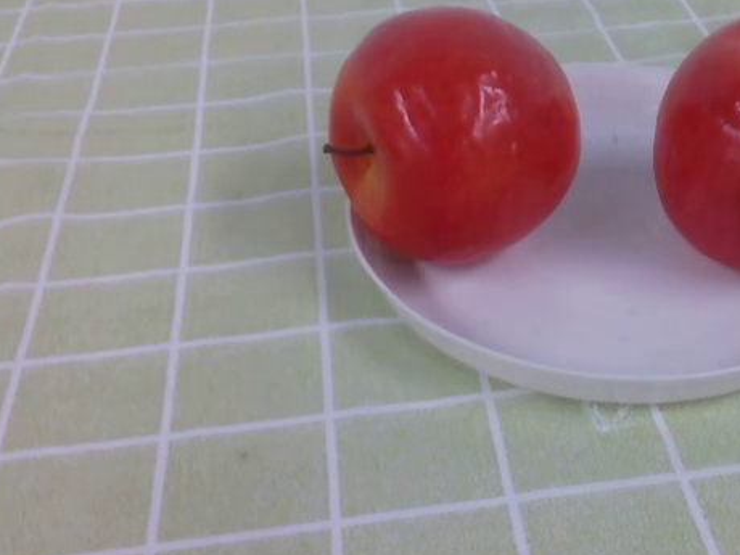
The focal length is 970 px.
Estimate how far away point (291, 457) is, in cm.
27.9
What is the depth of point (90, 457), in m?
0.28
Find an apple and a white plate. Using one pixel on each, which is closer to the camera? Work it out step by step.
Apple: at (452, 148), depth ≈ 28.2 cm
White plate: at (599, 309), depth ≈ 31.9 cm
Compare the depths: 28.2 < 31.9
Closer to the camera: apple
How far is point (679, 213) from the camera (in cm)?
31.5
